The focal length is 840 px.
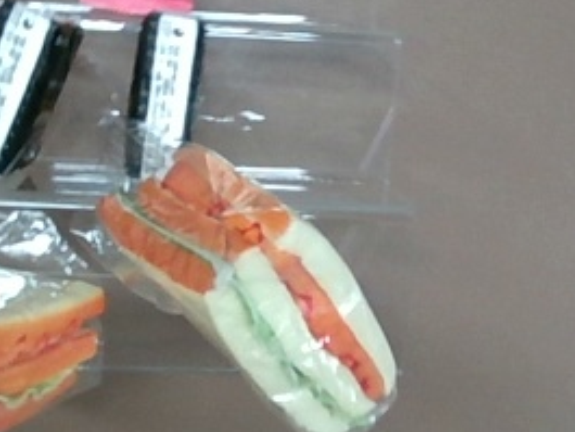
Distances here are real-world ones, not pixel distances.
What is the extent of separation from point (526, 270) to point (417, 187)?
0.09 metres

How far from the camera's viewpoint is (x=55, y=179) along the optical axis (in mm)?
493

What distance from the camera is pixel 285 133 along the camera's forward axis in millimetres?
511

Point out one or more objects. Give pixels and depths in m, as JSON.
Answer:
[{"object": "sandwich", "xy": [252, 289], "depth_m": 0.268}]

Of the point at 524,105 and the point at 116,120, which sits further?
the point at 524,105

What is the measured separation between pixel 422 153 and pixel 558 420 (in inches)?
8.14

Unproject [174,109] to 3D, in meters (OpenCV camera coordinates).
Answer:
(-0.049, -0.046, 0.360)

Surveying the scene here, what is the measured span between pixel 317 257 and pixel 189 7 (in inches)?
8.59

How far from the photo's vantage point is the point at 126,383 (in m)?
0.53

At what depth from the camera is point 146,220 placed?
0.32 meters

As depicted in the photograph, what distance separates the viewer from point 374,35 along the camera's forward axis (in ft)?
1.67

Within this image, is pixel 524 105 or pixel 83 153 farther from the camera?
pixel 524 105

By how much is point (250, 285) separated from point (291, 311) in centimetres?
2.8

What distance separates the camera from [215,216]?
0.29 m

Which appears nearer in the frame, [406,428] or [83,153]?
[83,153]

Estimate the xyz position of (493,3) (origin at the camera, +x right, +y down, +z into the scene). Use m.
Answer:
(0.126, -0.131, 0.514)

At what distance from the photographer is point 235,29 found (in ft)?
1.63

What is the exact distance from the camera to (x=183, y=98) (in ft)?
1.18
